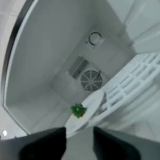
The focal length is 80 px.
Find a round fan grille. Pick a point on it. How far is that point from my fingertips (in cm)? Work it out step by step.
Where the fingertips would meet: at (73, 127), depth ≈ 10.7 cm
Round fan grille: at (90, 81), depth ≈ 28.9 cm
Forward = object depth - fingertip depth = 28.9 - 10.7 = 18.2 cm
Right of the fingertips ≈ 5.2 cm
Down from the fingertips ≈ -8.3 cm
Distance = √(forward² + right² + down²) = √(18.2² + 5.2² + (-8.3)²) = 20.7 cm
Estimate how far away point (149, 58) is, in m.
0.120
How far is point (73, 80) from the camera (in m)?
0.322
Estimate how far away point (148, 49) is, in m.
0.125
